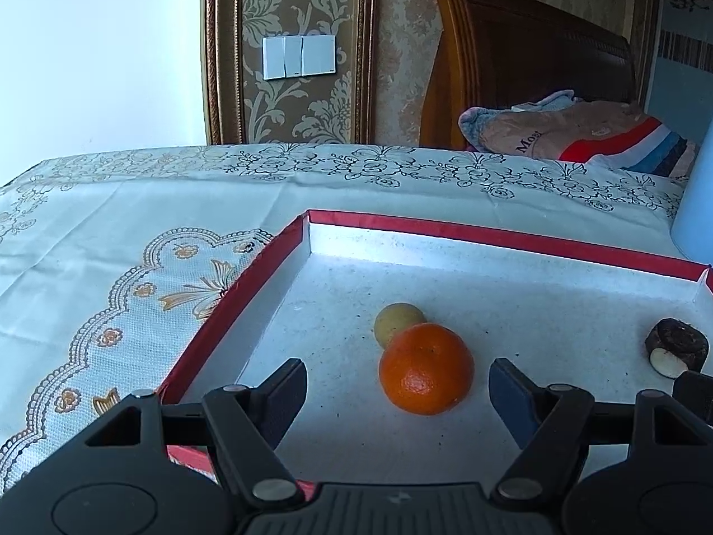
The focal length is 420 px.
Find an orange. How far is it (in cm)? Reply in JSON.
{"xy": [426, 370], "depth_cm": 17.8}
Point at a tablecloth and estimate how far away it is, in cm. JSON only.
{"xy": [95, 241], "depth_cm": 30.3}
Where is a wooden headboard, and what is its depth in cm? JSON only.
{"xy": [521, 61], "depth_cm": 122.3}
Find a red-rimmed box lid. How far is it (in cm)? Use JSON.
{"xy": [235, 302], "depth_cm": 21.2}
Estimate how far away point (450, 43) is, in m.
1.01
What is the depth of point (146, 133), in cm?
67.7
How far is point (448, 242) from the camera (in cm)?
28.6
